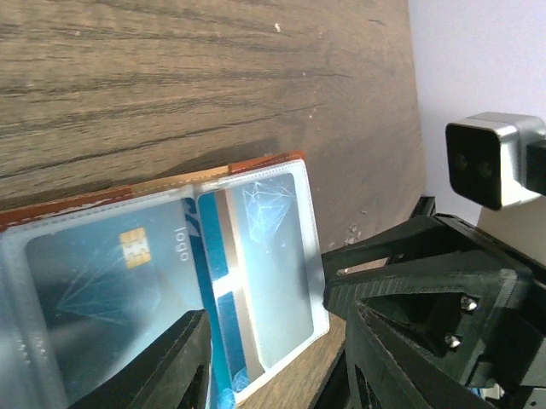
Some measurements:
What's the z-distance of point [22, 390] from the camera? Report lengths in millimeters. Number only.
76

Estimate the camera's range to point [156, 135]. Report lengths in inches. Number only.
4.8

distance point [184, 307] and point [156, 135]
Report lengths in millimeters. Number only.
62

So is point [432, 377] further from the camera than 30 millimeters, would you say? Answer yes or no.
yes

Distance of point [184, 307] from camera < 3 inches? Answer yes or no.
no

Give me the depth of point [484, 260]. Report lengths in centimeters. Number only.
15.1

